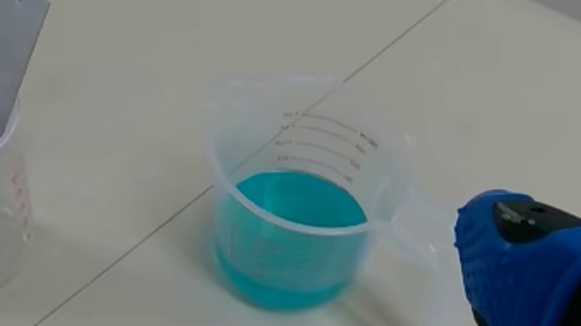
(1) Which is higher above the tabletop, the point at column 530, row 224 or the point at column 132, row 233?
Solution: the point at column 530, row 224
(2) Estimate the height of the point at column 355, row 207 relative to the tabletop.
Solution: approx. 3.8 centimeters
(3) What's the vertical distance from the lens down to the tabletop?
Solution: approx. 29.6 centimeters
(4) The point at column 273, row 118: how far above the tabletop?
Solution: approx. 7.0 centimeters
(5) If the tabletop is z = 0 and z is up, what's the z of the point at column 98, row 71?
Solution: approx. 0.0 centimeters
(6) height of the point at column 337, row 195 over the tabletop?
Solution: approx. 3.8 centimeters
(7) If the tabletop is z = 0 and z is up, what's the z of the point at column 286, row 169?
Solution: approx. 4.1 centimeters
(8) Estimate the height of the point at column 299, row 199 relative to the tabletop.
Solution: approx. 2.9 centimeters
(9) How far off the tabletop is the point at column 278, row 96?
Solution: approx. 8.0 centimeters
